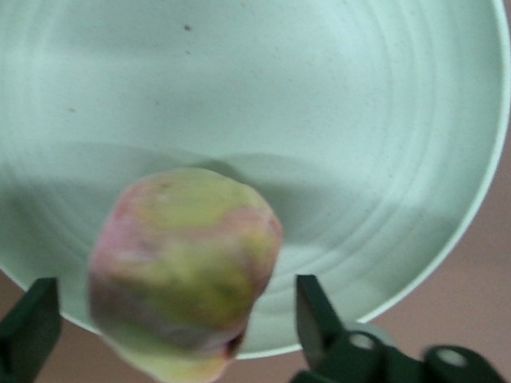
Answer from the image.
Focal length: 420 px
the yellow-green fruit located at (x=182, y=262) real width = 2in
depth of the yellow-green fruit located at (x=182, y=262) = 5in
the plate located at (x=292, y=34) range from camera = 6in
